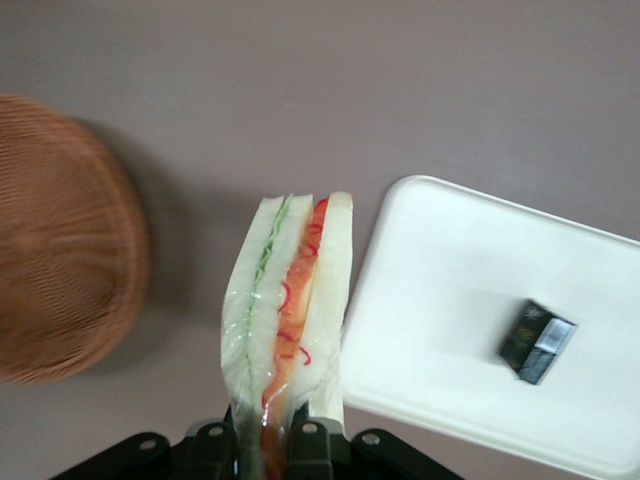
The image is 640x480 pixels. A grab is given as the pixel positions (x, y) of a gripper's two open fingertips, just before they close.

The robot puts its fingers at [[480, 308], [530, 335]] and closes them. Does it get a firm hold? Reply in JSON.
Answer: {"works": false, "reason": "finger_hits_object"}

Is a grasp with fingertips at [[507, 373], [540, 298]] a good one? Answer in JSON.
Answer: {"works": true}

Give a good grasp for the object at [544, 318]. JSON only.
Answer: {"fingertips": [[507, 373], [555, 304]]}

